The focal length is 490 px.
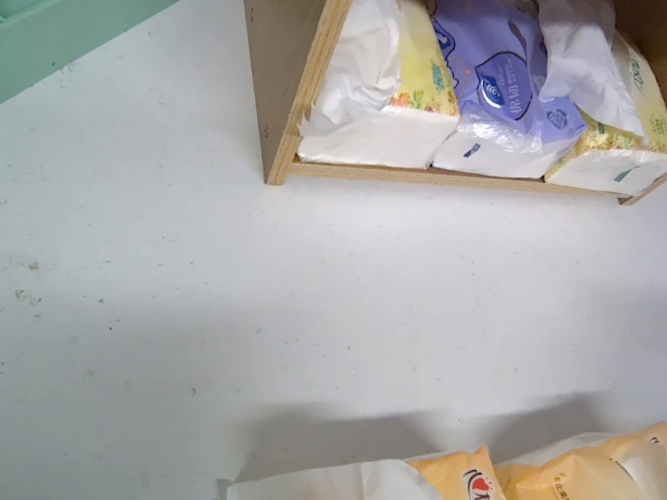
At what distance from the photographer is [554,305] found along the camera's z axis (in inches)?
13.67

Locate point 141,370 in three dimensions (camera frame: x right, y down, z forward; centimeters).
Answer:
(-9.5, 5.7, 24.1)

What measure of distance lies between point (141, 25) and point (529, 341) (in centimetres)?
32.8

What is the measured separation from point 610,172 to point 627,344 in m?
0.119

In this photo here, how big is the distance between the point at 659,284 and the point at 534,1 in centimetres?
23.1

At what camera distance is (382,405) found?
27.2 cm

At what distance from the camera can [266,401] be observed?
9.97 inches

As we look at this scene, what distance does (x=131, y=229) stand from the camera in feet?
0.894

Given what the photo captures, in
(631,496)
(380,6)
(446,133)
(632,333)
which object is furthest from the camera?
(632,333)

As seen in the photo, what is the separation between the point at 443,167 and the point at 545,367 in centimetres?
14.3

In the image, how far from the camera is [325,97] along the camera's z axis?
250mm

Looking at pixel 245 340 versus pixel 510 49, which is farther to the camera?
pixel 510 49

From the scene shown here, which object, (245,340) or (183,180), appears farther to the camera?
(183,180)

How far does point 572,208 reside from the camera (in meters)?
0.400

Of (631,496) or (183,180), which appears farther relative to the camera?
(183,180)

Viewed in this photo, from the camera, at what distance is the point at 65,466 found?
0.213 m

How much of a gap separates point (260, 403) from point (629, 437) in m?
0.202

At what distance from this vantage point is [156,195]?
11.26 inches

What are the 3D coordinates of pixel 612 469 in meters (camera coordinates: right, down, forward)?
(0.139, 0.103, 0.235)

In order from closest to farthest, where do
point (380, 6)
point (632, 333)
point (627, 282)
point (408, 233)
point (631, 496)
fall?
point (631, 496)
point (380, 6)
point (408, 233)
point (632, 333)
point (627, 282)

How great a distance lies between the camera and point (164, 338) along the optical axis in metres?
0.252

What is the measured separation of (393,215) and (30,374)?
0.739 feet

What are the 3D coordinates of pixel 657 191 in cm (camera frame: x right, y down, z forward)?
(30.0, -4.9, 45.0)
